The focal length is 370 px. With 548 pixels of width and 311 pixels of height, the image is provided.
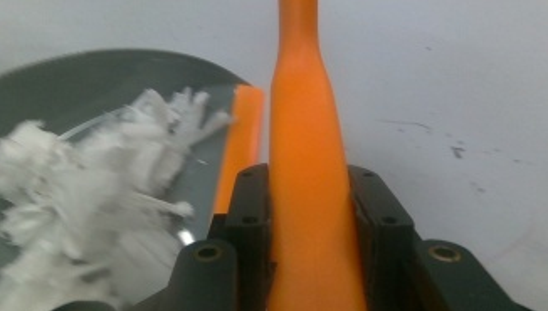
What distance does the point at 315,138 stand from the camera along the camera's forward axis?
0.119 metres

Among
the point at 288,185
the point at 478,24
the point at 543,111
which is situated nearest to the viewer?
the point at 288,185

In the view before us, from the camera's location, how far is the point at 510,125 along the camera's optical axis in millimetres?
205

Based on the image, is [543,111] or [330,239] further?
[543,111]

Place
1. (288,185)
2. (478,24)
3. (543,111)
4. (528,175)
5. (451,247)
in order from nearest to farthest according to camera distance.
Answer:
1. (451,247)
2. (288,185)
3. (528,175)
4. (543,111)
5. (478,24)

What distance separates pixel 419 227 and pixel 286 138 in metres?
0.085

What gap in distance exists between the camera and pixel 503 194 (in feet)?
0.576

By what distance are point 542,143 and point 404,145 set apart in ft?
0.242

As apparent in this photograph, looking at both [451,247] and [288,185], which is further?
[288,185]

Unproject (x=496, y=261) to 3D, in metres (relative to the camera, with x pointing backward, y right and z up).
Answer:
(-0.153, 0.095, -0.045)

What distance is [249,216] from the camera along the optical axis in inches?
3.21

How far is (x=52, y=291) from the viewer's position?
5.05 inches

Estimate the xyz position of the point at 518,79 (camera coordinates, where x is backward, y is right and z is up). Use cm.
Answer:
(-22.9, 15.3, 4.7)

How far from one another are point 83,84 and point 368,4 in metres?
0.216

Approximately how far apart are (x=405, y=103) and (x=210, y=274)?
18.6cm

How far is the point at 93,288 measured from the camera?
0.137 metres

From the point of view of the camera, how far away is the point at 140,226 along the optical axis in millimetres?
163

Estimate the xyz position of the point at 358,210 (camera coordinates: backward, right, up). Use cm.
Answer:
(-8.7, 2.0, -1.3)

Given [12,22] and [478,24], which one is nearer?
[478,24]

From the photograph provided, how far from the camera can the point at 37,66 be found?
20.0 centimetres

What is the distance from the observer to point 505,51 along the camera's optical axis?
248 mm

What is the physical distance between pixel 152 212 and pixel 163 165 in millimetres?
28
